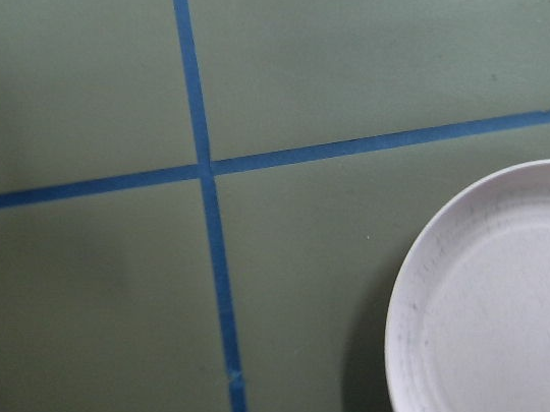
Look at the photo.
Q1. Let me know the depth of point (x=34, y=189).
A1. around 29.1 cm

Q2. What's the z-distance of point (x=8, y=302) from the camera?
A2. around 28.3 cm

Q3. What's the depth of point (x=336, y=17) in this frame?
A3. around 31.3 cm

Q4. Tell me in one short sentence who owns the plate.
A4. The photo can't show who owns the plate.

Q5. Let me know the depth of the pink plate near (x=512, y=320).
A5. around 29.4 cm

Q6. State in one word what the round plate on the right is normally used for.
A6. Eating

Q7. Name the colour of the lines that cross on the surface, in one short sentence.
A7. The crossing lines are blue.

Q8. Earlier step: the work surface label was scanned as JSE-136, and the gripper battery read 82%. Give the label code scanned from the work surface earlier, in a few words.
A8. The code was JSE-136.

